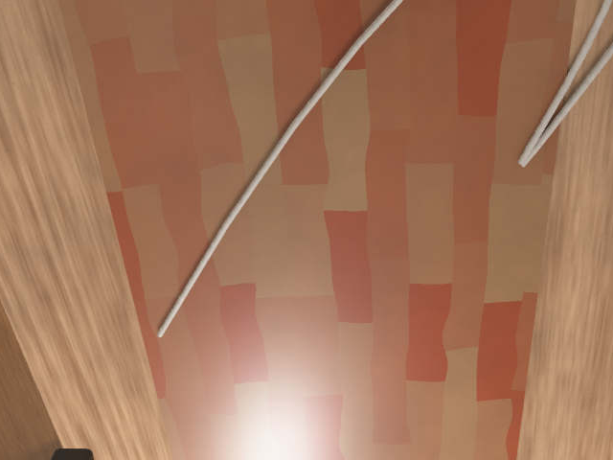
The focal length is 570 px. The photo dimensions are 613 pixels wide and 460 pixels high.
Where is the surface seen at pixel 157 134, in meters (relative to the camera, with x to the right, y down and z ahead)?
(-0.073, -0.047, 0.282)

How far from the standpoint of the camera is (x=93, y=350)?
34.5 cm

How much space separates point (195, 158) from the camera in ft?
0.941

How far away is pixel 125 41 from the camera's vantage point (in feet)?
0.860

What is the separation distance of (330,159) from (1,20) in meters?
0.164

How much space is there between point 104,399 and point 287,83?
0.763ft

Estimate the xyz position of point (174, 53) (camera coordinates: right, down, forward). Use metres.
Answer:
(-0.061, -0.081, 0.264)

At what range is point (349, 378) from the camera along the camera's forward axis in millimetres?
348

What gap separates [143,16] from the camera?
0.257 m

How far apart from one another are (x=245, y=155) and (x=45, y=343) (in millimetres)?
175

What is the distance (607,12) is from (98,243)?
0.897 ft

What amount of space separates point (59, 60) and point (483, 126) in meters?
0.203

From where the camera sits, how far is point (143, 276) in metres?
0.319

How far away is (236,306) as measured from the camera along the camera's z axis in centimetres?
32.6

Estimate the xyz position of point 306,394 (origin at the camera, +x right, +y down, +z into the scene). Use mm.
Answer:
(0, 102, 355)

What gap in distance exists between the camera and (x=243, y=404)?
1.182 ft

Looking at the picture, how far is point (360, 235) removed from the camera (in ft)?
0.995

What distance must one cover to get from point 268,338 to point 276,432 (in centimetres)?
7.6
